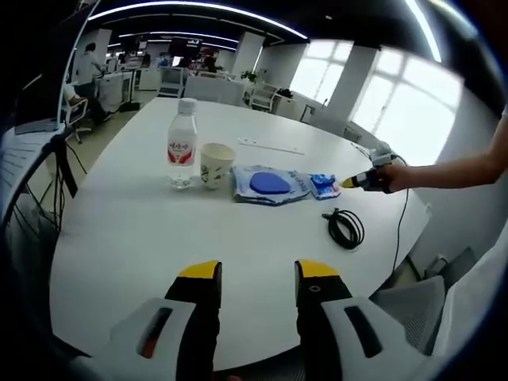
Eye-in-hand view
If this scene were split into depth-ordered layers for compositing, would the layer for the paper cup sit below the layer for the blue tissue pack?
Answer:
No
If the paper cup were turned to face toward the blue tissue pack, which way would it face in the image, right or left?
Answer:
Right
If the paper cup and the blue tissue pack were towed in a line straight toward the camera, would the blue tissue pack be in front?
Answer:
No
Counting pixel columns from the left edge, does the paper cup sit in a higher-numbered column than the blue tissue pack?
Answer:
No
